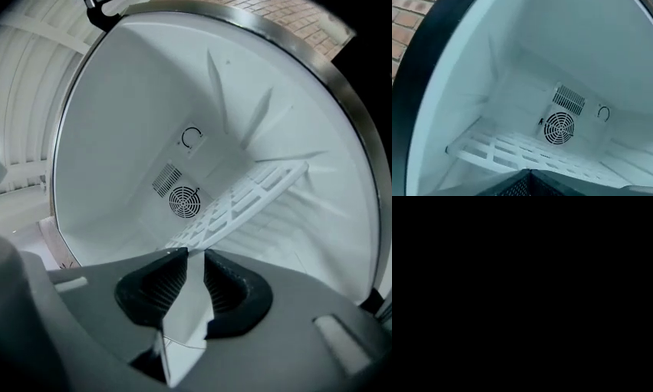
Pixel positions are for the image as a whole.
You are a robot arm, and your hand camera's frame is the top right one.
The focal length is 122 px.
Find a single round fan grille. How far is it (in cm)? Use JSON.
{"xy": [558, 126], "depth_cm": 27.8}
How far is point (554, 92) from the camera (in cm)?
27.7
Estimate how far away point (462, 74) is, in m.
0.06
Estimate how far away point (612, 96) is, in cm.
28.1
